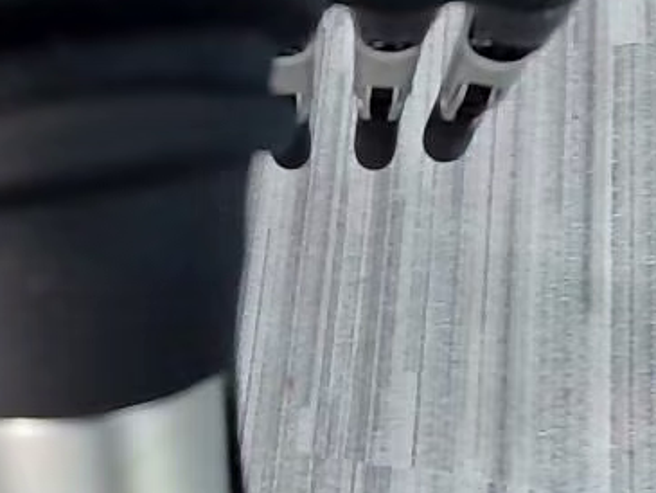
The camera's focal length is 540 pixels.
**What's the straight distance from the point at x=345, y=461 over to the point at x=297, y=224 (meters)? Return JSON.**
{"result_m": 0.293}

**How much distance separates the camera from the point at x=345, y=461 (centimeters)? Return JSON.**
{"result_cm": 58.5}

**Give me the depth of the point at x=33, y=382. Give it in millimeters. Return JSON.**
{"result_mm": 45}

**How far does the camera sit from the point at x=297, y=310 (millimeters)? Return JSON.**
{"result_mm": 658}

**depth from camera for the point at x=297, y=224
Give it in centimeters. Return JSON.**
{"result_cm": 69.3}

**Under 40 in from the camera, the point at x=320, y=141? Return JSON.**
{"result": true}

